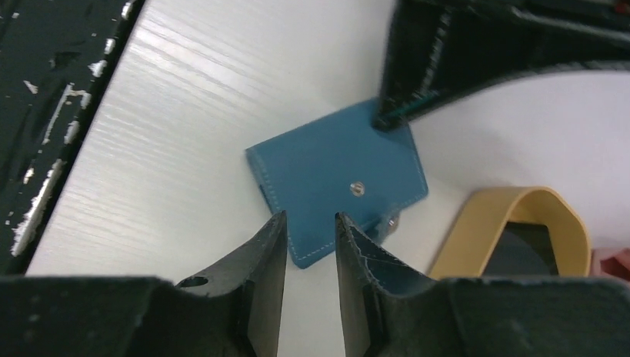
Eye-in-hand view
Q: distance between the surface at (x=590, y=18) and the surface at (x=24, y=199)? I'd say 250 mm.
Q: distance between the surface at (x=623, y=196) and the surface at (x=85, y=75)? I'd say 470 mm.
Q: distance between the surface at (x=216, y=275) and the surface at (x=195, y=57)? I'd say 141 mm.
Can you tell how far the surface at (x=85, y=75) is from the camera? About 160 mm from the camera.
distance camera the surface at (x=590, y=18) Estimated at 126 mm.
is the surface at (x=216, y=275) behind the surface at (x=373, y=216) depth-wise No
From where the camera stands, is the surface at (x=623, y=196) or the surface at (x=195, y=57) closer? The surface at (x=195, y=57).
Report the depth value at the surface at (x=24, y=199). That's 151 mm.
